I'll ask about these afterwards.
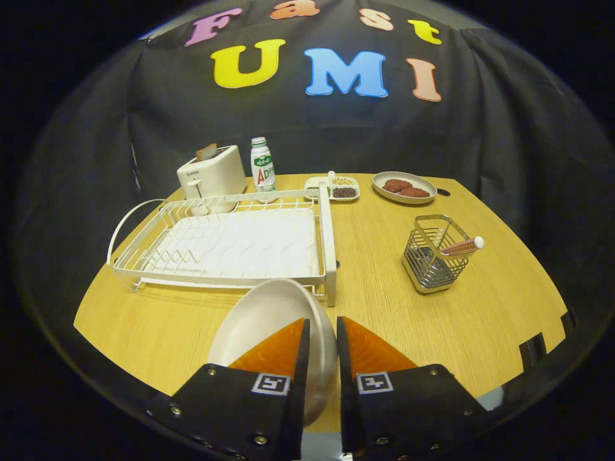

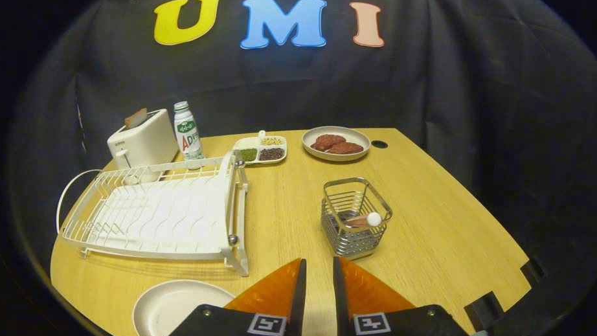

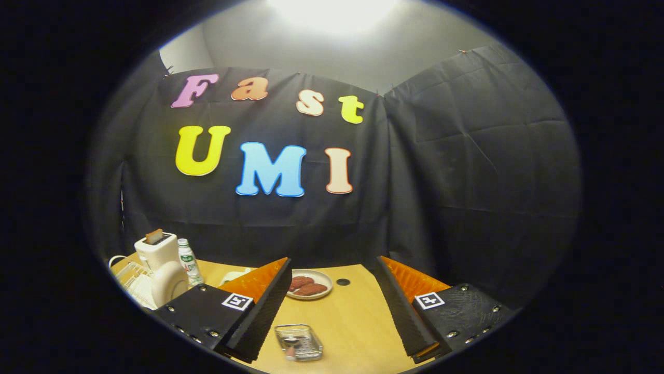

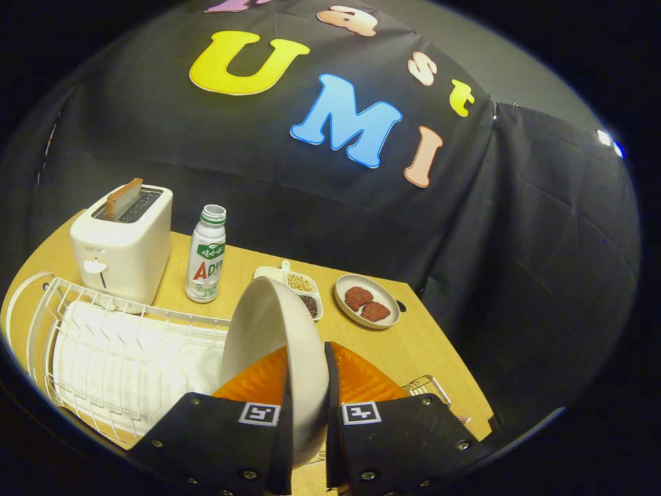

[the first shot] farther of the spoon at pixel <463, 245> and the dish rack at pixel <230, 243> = the dish rack
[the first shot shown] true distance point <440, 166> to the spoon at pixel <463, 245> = 36 inches
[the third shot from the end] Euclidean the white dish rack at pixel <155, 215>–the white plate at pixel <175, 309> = 9 inches
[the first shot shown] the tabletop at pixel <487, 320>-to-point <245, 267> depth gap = 6 inches
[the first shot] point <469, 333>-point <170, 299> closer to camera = point <469, 333>
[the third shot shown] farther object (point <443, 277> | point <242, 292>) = point <443, 277>
